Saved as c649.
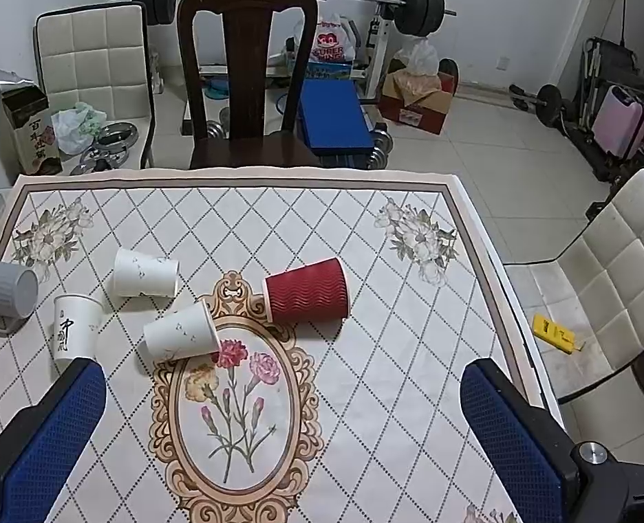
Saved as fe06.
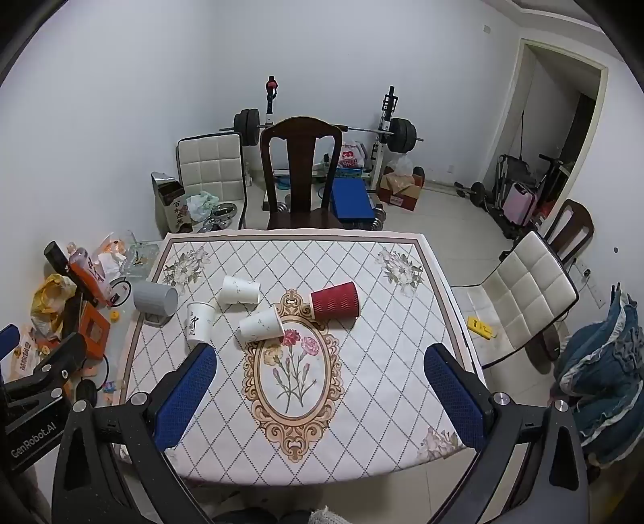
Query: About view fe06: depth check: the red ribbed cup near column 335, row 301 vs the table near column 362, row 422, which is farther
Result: the red ribbed cup
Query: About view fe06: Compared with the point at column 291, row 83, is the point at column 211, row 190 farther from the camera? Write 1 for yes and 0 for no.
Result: 0
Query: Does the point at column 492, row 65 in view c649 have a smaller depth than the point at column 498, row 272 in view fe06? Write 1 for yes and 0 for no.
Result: 0
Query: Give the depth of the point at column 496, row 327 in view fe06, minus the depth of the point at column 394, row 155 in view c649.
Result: -115 cm
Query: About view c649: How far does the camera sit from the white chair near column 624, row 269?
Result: 94 cm
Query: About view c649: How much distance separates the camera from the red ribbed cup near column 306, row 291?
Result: 55 cm
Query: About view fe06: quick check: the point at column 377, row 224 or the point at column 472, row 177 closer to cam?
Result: the point at column 377, row 224
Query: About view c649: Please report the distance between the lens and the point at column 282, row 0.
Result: 108 cm
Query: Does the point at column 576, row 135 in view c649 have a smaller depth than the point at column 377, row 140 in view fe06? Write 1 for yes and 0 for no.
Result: 0
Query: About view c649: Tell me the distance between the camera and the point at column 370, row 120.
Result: 222 cm
